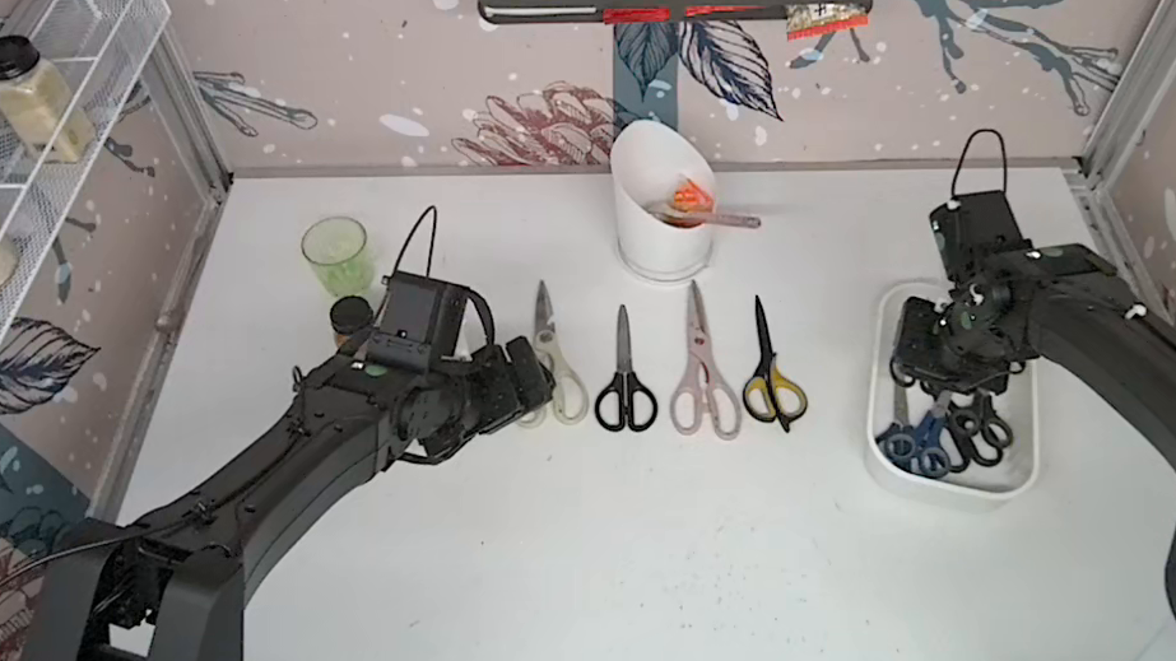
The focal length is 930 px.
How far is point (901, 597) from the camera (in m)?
0.880
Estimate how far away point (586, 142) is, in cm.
124.8
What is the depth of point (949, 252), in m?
0.776
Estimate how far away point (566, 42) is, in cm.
115.3
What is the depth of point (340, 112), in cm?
121.5
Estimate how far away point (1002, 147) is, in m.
0.817
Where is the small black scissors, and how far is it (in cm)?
(628, 404), 100.0 cm
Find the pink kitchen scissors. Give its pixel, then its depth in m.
(706, 404), 1.003 m
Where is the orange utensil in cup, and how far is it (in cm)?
(691, 206), 108.6 cm
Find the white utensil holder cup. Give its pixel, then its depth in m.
(665, 195), 1.126 m
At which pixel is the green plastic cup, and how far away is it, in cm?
(343, 241), 110.0 cm
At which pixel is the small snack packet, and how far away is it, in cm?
(807, 21), 91.0 cm
